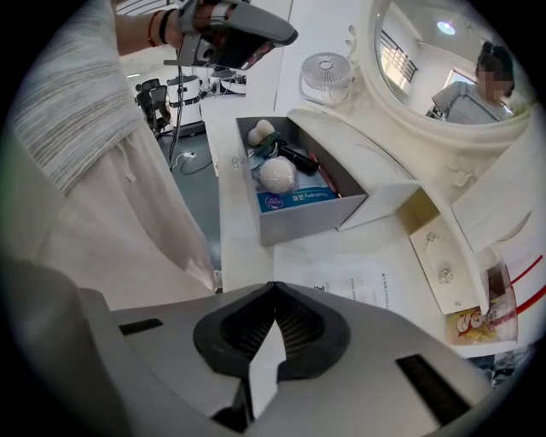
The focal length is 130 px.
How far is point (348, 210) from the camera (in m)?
0.125
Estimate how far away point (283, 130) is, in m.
0.248
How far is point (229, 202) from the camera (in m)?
0.169
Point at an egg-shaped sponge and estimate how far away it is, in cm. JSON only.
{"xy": [261, 130], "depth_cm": 21.4}
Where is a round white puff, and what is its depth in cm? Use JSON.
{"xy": [277, 173], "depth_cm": 13.7}
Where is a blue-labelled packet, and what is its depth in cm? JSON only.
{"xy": [293, 199], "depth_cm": 16.9}
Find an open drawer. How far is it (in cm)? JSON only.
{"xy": [306, 221], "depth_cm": 11.6}
